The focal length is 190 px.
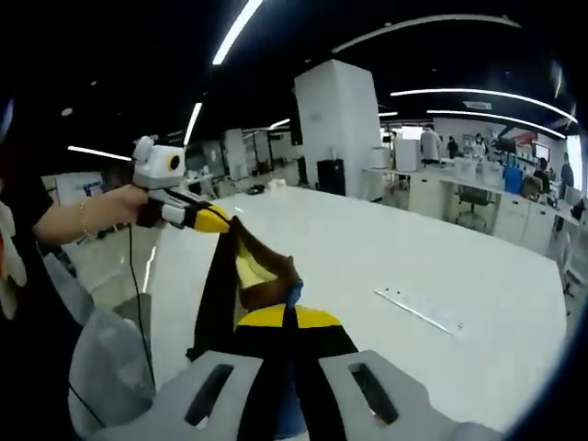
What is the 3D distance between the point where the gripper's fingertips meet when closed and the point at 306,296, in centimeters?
37.6

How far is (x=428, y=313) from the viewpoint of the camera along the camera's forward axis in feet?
1.072

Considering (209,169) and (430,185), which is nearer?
(430,185)

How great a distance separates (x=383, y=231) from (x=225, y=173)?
20.124ft

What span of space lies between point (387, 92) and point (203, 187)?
595.3 centimetres

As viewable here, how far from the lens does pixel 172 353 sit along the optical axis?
307 mm

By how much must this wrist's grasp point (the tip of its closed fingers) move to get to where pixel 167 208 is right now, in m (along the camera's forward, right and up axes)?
(0.092, -0.172, 0.073)

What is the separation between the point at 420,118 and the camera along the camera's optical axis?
4827 millimetres

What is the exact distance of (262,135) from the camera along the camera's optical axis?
232.55 inches

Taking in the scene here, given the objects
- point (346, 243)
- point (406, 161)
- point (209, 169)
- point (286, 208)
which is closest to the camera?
point (346, 243)

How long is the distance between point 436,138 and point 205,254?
4.259m

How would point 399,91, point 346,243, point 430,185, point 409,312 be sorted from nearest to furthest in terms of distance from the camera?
point 409,312, point 346,243, point 430,185, point 399,91

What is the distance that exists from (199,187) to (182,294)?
5.636 m

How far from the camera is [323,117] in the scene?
8.976 ft

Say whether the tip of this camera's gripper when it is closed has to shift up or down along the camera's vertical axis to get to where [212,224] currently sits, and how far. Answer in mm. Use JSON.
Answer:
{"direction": "up", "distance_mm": 51}

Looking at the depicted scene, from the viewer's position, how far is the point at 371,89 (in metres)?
2.613

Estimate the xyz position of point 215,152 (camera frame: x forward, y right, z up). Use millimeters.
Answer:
(5788, -2455, 2284)

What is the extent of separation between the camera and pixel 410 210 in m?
2.047

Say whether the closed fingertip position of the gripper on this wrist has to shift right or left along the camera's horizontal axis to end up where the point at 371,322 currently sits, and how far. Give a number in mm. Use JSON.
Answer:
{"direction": "right", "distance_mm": 167}

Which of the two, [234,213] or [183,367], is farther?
[234,213]

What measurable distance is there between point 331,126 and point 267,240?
99.60 inches

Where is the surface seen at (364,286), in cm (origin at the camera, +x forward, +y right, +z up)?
(47.4, 19.7, -17.3)

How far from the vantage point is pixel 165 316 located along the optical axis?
420 millimetres

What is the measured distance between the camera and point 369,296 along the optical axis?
0.434 meters

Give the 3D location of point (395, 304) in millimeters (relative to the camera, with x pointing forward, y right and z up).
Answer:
(390, 254, -200)

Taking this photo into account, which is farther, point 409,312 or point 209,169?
point 209,169

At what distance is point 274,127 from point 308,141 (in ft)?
10.672
